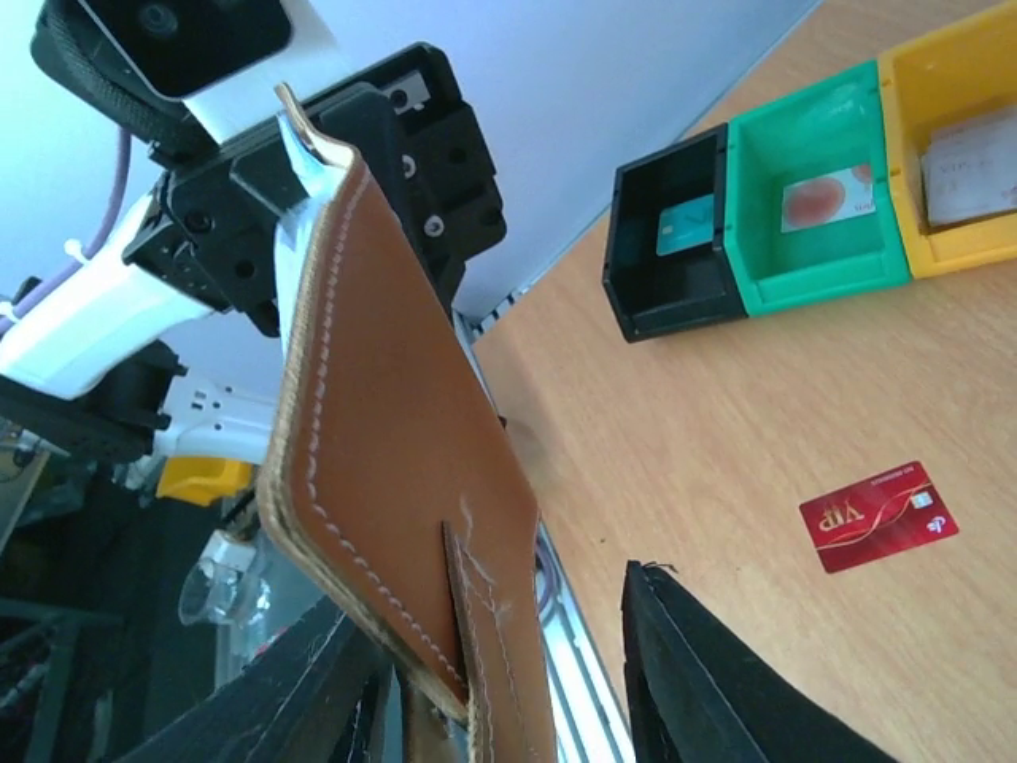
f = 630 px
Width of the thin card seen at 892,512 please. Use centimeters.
The breadth of the thin card seen at 892,512 is about 5.2 centimeters.
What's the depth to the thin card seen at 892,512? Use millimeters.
Along the camera's viewing axis, the thin card seen at 892,512 is 420 millimeters out.
